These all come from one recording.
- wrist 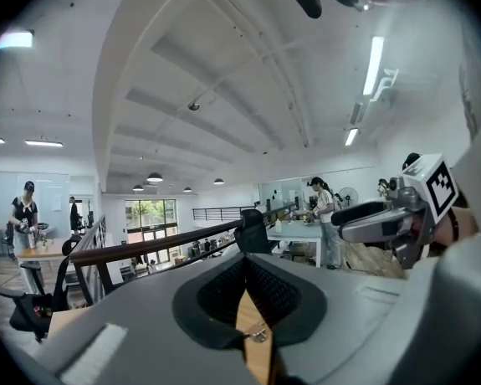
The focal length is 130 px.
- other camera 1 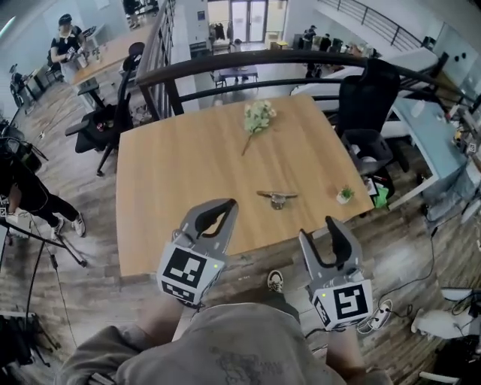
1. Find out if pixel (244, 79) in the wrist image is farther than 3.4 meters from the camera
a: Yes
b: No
b
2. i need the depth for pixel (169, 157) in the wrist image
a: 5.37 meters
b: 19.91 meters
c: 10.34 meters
a
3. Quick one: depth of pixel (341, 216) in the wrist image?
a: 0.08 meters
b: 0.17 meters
b
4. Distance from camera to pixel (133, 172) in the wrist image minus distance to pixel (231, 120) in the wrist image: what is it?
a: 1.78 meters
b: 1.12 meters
a
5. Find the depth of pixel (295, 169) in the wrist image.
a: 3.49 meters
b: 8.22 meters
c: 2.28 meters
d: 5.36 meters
d
